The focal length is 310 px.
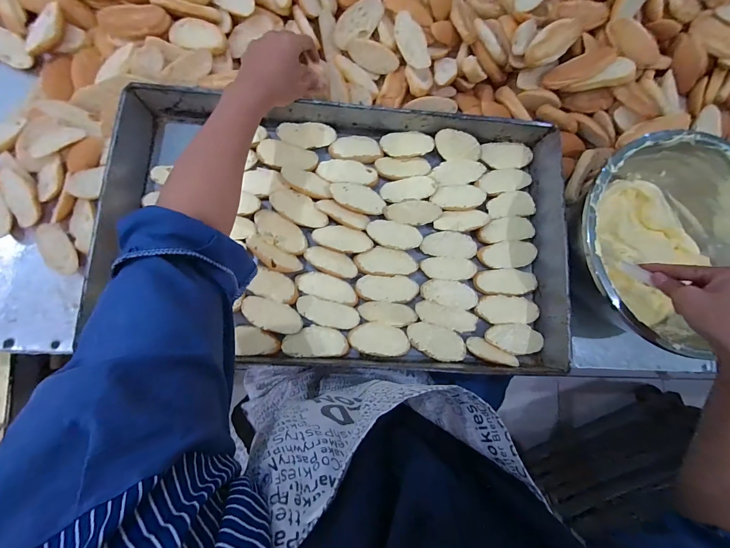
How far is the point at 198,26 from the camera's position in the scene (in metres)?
0.45

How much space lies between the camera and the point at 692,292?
331mm

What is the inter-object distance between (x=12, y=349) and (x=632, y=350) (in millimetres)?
898

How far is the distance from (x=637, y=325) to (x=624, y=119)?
32.3cm

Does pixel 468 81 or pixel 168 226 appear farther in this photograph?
pixel 468 81

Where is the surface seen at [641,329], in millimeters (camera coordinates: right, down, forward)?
(343, 69, 382)

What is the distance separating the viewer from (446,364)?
421mm

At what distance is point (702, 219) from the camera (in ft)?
1.57

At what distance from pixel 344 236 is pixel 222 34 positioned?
34.4cm

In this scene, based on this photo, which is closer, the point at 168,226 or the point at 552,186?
the point at 168,226

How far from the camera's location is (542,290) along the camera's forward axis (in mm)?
464

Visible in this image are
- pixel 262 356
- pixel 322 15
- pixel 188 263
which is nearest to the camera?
pixel 188 263

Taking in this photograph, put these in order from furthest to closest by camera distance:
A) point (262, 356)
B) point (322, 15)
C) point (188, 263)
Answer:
point (322, 15) → point (262, 356) → point (188, 263)

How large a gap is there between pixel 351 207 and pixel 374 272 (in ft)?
0.34

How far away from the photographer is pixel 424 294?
0.46 metres

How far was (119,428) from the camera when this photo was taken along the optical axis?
15.6 centimetres

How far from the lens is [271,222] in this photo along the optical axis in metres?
0.46

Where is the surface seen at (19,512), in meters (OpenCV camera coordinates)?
(-0.157, 0.108, 0.140)

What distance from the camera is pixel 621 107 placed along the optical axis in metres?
0.47

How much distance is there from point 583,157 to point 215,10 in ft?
1.96

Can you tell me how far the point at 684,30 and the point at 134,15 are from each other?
0.85 metres

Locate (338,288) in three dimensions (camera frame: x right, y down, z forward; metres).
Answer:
(-0.038, 0.021, 0.450)
